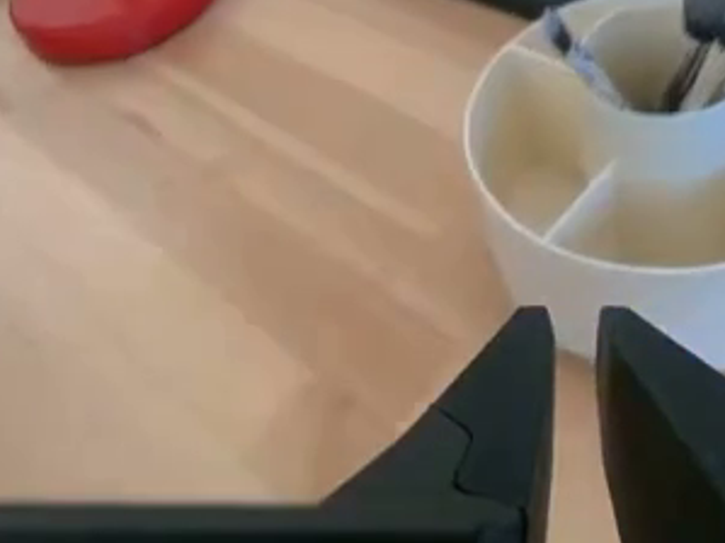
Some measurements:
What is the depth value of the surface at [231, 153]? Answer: 46.9 cm
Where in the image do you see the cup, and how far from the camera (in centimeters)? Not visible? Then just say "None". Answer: [670, 170], 24.8 cm
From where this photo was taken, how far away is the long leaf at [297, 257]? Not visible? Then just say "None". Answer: None
